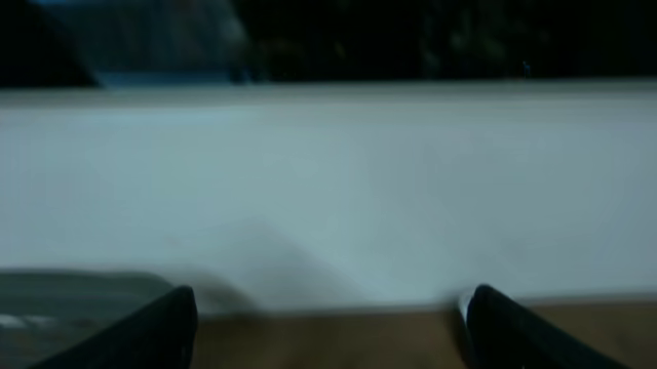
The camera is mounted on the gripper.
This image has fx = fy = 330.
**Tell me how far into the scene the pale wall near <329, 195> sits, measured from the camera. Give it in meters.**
approx. 0.458 meters

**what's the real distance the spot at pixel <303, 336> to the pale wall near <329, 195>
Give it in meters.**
approx. 0.263 meters

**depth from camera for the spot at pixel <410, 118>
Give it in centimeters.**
approx. 40.8 centimeters

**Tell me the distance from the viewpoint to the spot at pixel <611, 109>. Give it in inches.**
approx. 16.3 inches

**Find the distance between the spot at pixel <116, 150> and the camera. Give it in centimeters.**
approx. 42.1 centimeters

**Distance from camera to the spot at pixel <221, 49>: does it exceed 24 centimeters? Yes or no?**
yes

